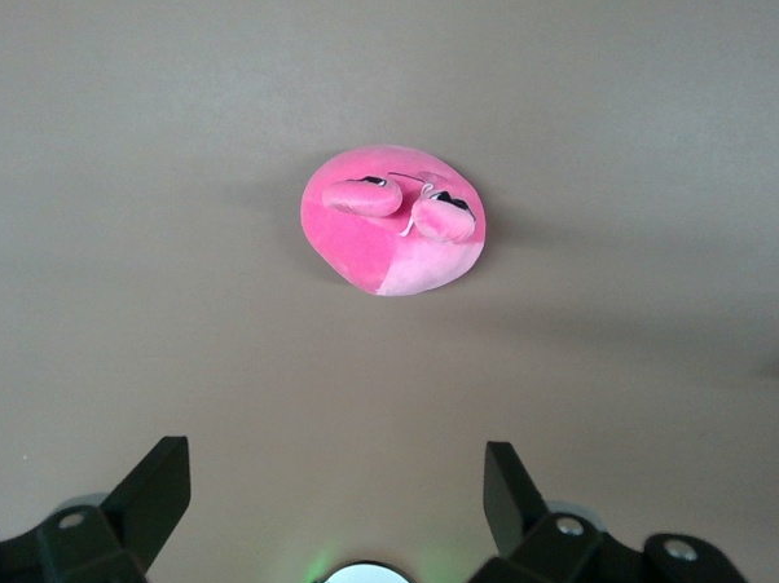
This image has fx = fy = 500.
Seen from the camera, the toy lies at a depth of 16.6 inches.
The lateral shift required before the jaws line up with the toy is 1.2 inches right.
Per the wrist feed, pointing the jaws at the toy needs a move up.
